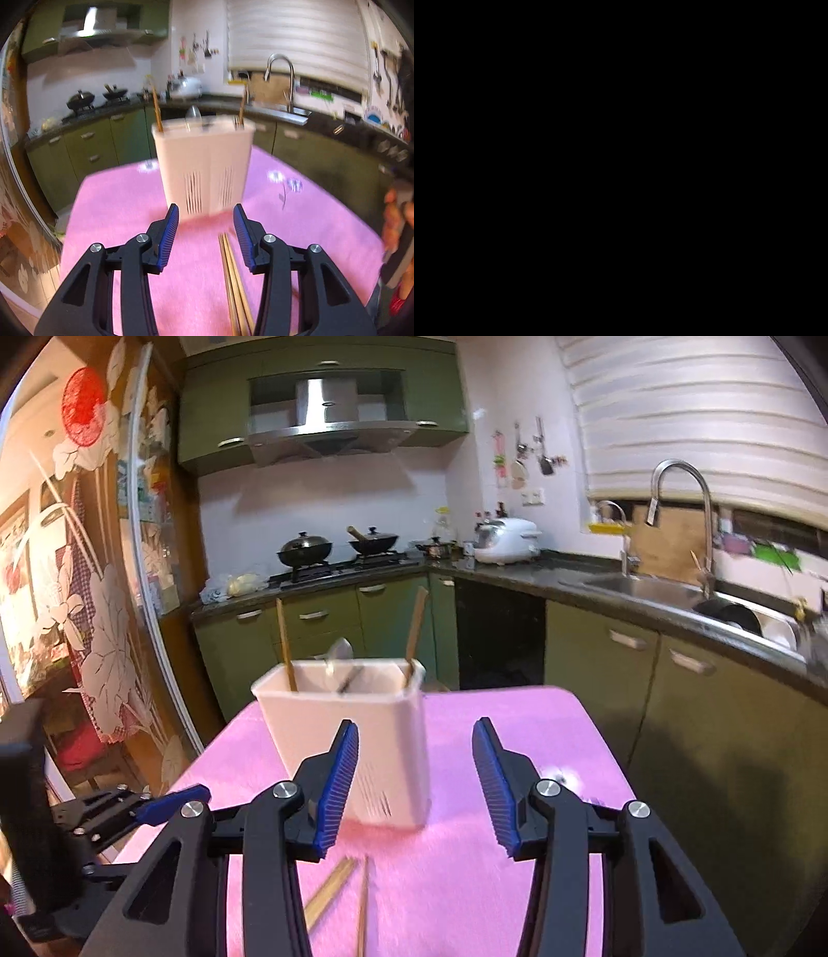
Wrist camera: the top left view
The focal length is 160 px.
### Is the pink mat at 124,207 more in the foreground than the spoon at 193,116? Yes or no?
No.

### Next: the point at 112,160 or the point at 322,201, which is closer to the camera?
point at 322,201

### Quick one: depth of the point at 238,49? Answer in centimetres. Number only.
122

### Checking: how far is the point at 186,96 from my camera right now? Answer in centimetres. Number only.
132

